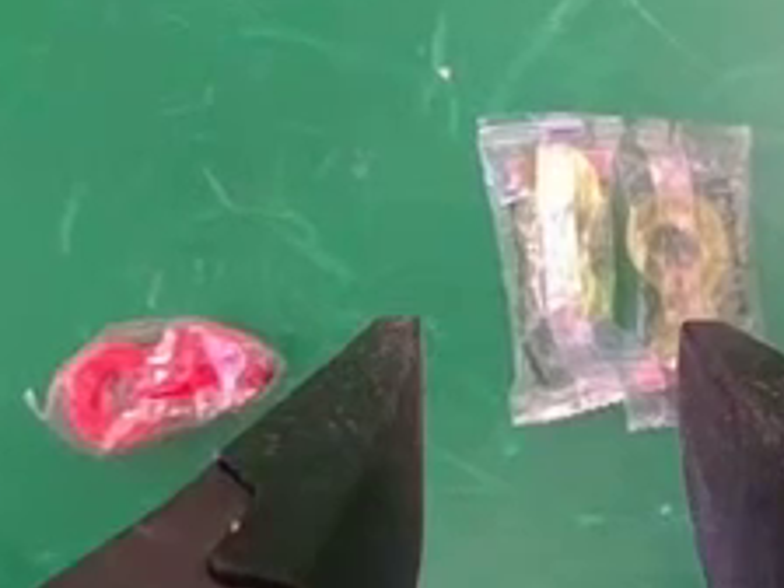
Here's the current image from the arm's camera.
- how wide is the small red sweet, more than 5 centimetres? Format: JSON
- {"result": false}
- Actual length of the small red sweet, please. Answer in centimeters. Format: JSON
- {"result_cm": 5.7}
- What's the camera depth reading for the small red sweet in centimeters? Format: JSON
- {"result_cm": 28.5}
